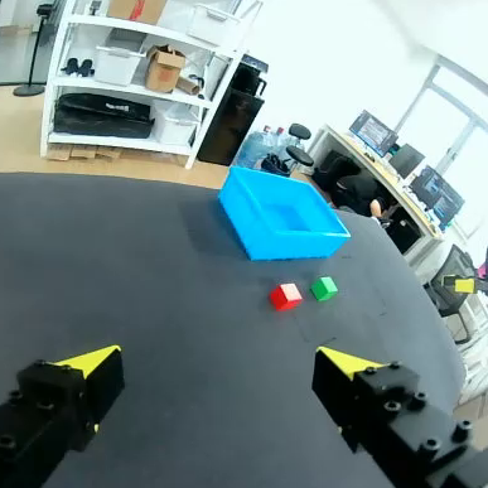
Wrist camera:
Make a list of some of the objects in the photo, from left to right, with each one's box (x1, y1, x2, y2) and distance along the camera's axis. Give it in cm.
1. white metal shelf: [48, 131, 192, 156], 174.2 cm
2. white metal shelf: [52, 74, 213, 108], 146.7 cm
3. black bag: [54, 93, 154, 139], 141.0 cm
4. cardboard box: [145, 45, 185, 92], 124.6 cm
5. blue plastic bin: [218, 166, 351, 260], 53.6 cm
6. large water bottle: [232, 126, 270, 168], 220.7 cm
7. red cube: [270, 282, 303, 311], 36.0 cm
8. green cube: [311, 276, 338, 301], 41.6 cm
9. computer monitor: [349, 111, 397, 156], 239.0 cm
10. computer monitor: [390, 144, 425, 179], 221.3 cm
11. computer monitor: [410, 166, 464, 228], 203.1 cm

